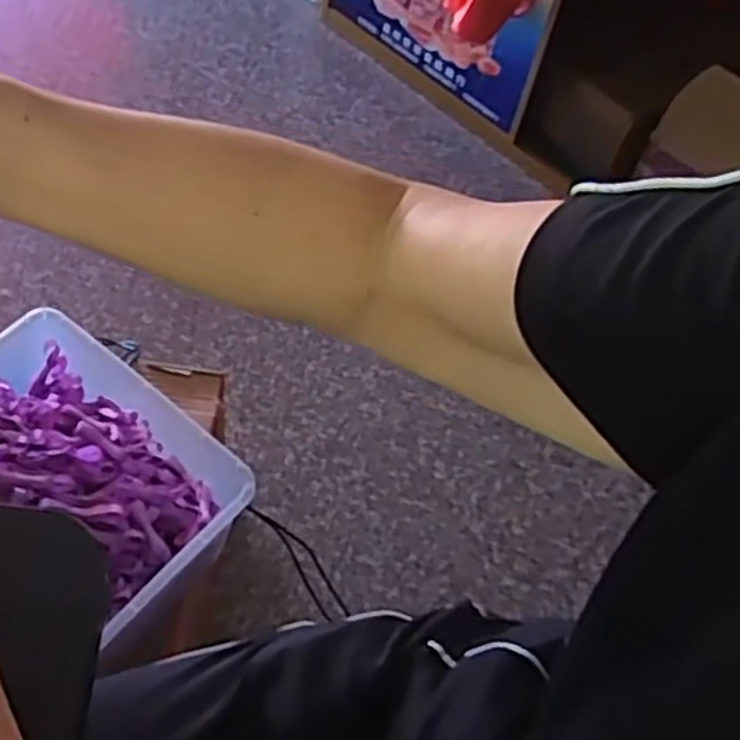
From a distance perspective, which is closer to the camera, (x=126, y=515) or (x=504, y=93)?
(x=126, y=515)

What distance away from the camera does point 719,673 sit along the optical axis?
25.9 centimetres

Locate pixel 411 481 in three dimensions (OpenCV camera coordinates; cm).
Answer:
(4.8, 15.3, 123.0)

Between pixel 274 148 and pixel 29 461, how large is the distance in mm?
465

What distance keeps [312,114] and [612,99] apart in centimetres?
55.5

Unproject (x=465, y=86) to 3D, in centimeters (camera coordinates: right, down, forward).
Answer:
(17.8, -56.6, 167.5)

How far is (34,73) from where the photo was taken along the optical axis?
1.732 meters

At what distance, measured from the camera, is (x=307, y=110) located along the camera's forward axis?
1688 mm

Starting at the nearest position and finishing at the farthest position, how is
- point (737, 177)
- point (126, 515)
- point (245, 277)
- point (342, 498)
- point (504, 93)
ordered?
point (737, 177) < point (245, 277) < point (126, 515) < point (342, 498) < point (504, 93)

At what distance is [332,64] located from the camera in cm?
184.5

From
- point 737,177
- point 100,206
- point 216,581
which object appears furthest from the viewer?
point 216,581

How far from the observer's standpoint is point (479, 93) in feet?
5.446

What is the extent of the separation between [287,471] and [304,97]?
0.897m

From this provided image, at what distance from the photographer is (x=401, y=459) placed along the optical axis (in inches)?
49.05

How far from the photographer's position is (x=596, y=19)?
6.799 ft

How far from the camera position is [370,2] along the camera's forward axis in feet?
5.885

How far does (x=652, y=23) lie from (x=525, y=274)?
6.591 feet

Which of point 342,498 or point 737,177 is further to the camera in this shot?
point 342,498

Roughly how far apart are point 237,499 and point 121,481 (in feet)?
0.358

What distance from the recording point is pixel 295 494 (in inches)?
46.47

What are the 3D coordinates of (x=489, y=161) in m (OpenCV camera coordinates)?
(0.223, -0.415, 1.687)

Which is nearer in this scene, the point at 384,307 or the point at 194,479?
the point at 384,307

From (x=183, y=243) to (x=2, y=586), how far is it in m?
0.161
